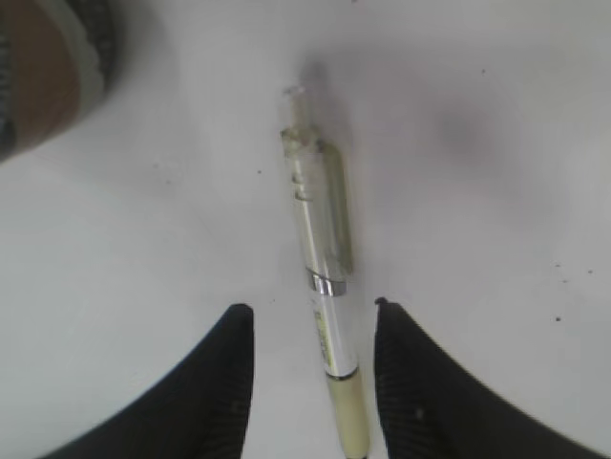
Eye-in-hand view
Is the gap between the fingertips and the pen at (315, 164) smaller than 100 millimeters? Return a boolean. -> true
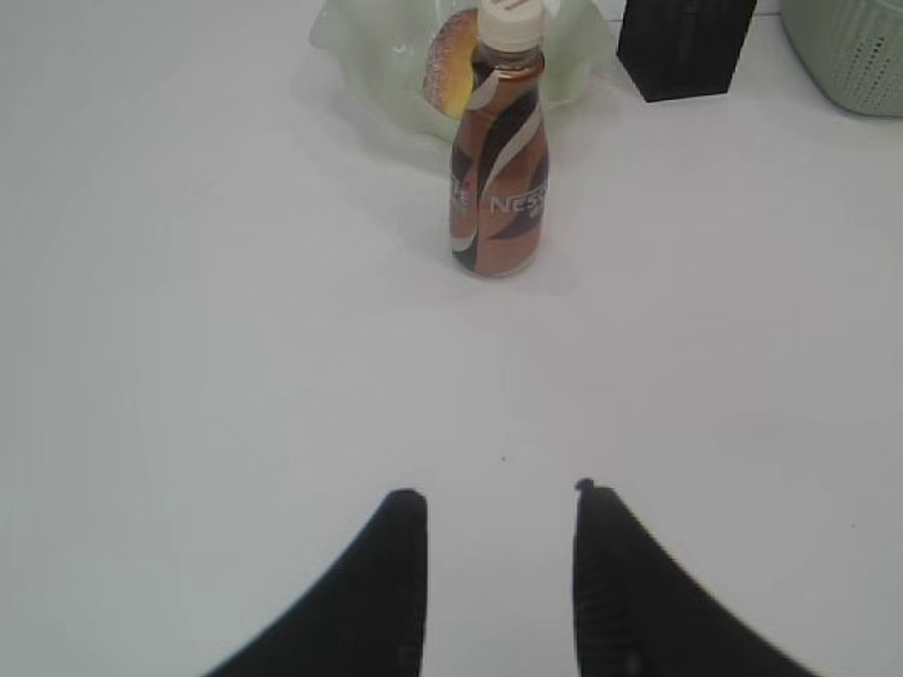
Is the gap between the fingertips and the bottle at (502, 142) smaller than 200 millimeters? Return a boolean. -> false
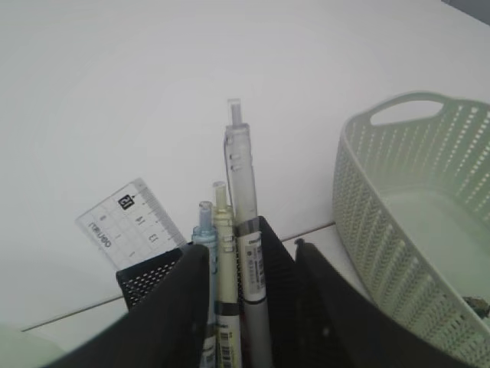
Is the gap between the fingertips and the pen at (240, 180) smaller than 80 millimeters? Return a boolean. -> true
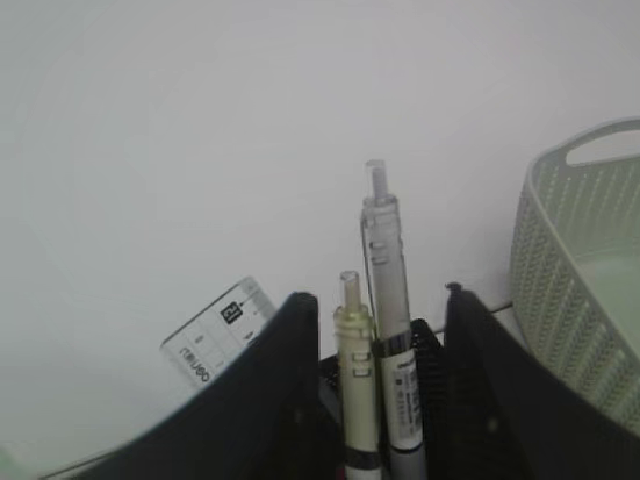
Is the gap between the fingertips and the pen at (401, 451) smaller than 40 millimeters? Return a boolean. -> false
